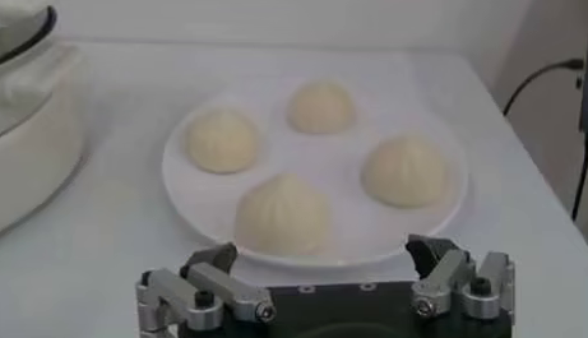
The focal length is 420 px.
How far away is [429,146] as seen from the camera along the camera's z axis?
15.54 inches

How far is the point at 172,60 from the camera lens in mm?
691

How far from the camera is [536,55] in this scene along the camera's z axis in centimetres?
70.2

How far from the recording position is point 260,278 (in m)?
0.339

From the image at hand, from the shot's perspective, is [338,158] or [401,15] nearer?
[338,158]

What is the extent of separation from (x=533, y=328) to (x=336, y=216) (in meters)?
0.187

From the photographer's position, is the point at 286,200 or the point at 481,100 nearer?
the point at 286,200

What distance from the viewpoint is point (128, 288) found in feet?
1.104

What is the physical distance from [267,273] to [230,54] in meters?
0.483

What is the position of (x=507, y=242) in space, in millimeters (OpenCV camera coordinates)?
(203, 70, 398)

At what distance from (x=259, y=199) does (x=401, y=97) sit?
0.350m

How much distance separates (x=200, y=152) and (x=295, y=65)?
0.309 m

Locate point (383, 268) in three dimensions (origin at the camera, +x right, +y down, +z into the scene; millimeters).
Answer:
(76, 84, 360)

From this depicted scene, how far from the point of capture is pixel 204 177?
43.7cm

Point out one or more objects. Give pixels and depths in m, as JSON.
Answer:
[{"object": "plate", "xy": [323, 254], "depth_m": 0.369}]

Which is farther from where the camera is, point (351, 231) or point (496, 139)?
point (496, 139)

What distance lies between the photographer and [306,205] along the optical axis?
351mm

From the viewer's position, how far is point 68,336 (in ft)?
0.988
